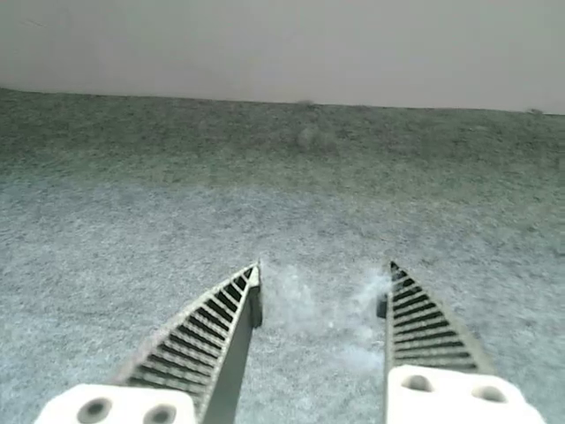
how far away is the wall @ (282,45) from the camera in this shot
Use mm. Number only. 418
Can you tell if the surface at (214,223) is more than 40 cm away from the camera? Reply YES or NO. NO
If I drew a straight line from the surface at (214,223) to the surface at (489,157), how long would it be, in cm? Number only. 25.7
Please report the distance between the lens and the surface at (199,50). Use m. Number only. 0.432
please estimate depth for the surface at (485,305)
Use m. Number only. 0.246
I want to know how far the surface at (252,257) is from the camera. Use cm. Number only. 27.8
